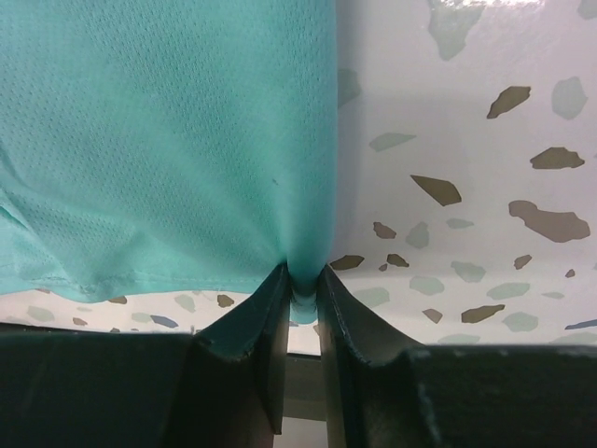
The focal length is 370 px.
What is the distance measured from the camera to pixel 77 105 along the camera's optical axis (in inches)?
3.80

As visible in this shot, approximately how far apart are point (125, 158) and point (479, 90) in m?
0.10

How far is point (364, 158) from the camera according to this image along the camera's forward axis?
10.6cm

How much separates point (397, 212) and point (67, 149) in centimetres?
10.2

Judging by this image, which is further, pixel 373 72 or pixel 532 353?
pixel 373 72

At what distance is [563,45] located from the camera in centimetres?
7.8

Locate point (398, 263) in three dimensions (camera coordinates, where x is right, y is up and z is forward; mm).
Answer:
(36, -13, 141)

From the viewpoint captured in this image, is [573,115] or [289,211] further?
[289,211]

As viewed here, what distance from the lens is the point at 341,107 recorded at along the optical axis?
95 millimetres

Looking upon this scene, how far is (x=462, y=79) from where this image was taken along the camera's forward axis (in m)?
0.09

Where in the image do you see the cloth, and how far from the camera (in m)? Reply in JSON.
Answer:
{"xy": [169, 140], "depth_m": 0.103}

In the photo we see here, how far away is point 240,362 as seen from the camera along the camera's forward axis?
4.3cm

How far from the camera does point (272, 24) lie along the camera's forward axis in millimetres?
77

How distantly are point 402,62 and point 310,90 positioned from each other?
22 millimetres

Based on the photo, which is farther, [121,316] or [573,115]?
[121,316]

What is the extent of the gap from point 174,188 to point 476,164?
9.1 centimetres

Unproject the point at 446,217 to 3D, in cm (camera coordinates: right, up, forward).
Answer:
(4.6, 0.4, 12.0)

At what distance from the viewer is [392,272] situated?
0.478 feet
